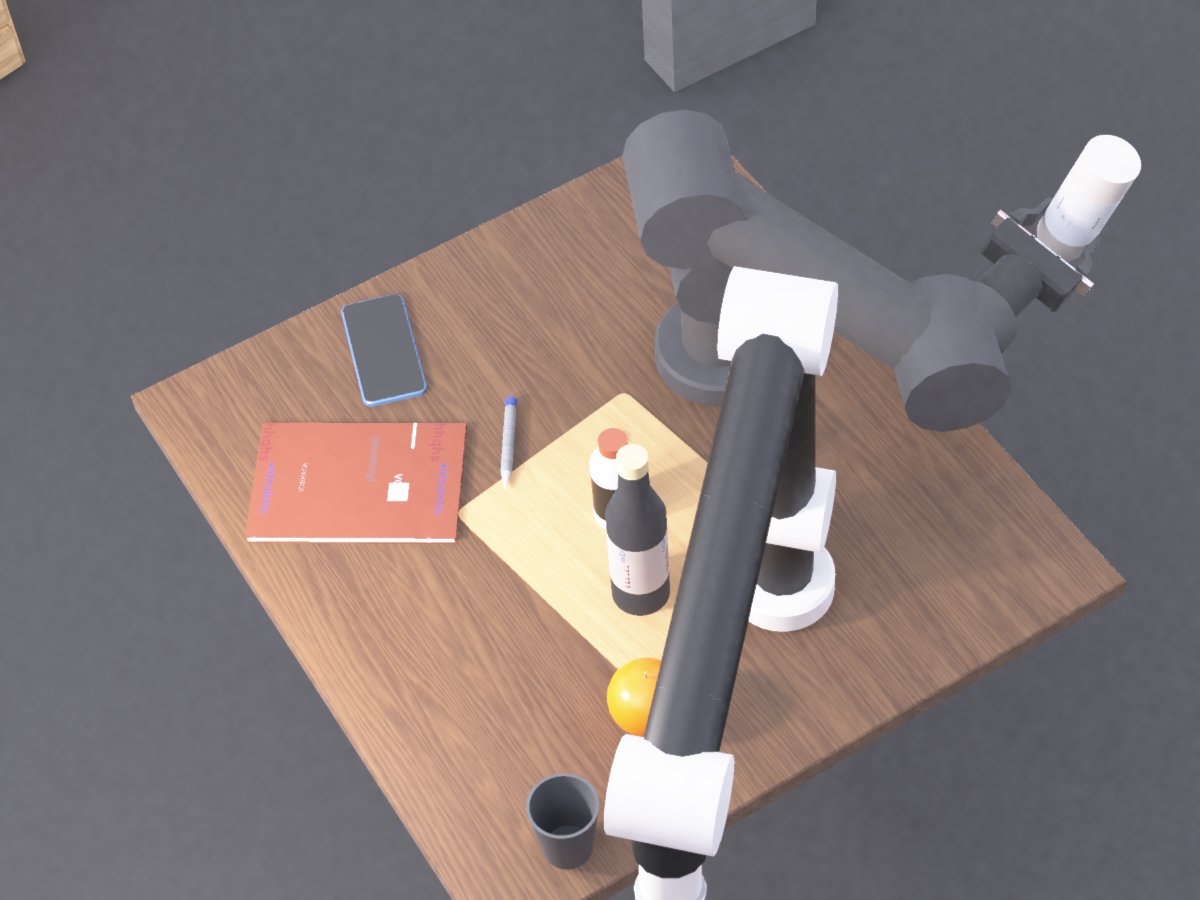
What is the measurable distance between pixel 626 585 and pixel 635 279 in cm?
45.2

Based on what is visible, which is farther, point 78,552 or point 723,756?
point 78,552

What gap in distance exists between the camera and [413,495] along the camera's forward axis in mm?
2543

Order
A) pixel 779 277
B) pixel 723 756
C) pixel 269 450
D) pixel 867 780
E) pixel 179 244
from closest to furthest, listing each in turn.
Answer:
1. pixel 723 756
2. pixel 779 277
3. pixel 269 450
4. pixel 867 780
5. pixel 179 244

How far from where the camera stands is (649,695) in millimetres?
2312

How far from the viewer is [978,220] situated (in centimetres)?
368.4

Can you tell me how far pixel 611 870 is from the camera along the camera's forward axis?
7.484 feet

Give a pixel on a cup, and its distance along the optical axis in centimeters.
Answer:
[564, 818], 229.9 centimeters

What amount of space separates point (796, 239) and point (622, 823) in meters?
0.724

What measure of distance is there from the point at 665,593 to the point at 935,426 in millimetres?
321

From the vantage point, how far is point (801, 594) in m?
2.411

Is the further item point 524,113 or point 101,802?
point 524,113

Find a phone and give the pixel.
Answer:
(383,350)

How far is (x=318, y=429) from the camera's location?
260.1 cm

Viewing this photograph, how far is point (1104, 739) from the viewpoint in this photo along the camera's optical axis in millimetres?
3137

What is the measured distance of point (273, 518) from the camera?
2.534m

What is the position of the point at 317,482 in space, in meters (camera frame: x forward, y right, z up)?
(2.559, -0.300, -0.034)

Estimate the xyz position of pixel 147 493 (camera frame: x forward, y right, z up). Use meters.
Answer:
(3.452, -0.648, -0.062)

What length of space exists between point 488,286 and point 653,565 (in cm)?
48.8
